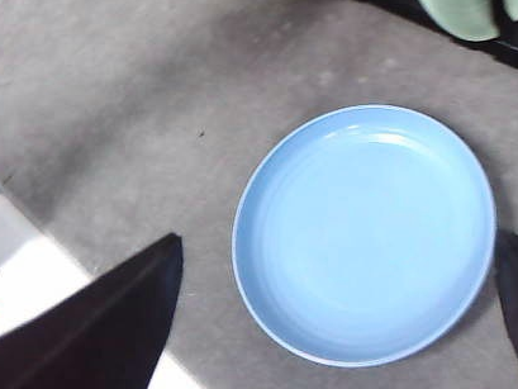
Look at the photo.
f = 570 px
I want to know the distance between the gripper fingertips and the blue plate at 366,223. A rough figure will do. -> 32cm.
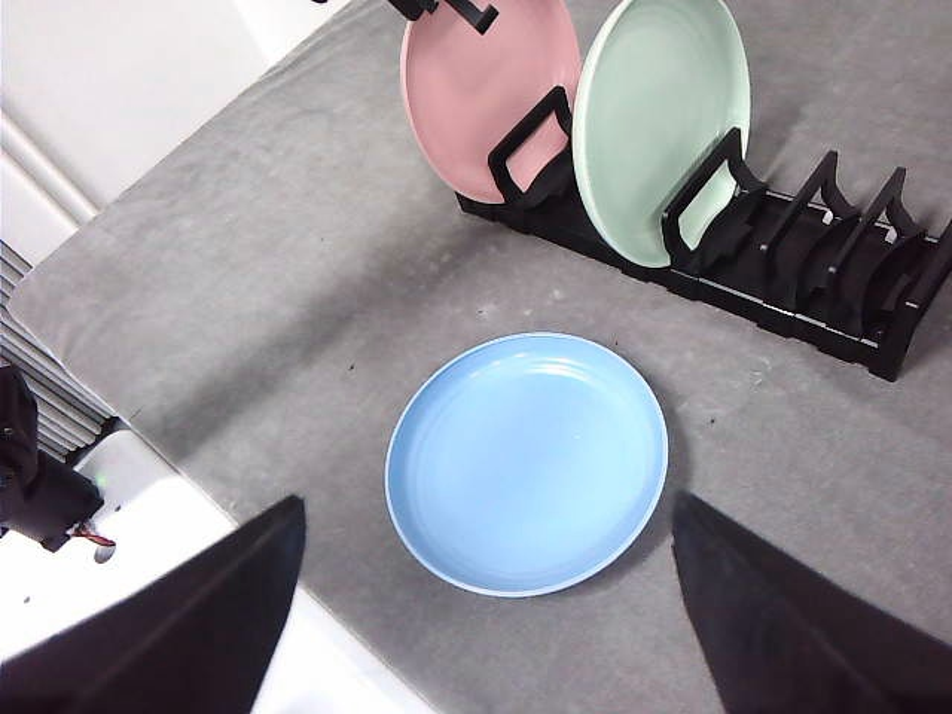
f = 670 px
I want to know the distance between the gripper fingertips and the blue plate at 527,457. A rough figure will do. -> 36cm.
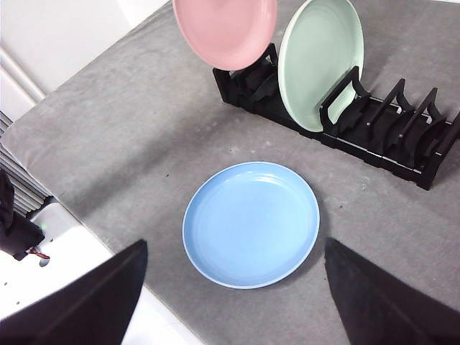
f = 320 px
I want to know the distance between the gripper fingertips and the pale green plate at 323,42. A rough figure will do. -> 45cm.
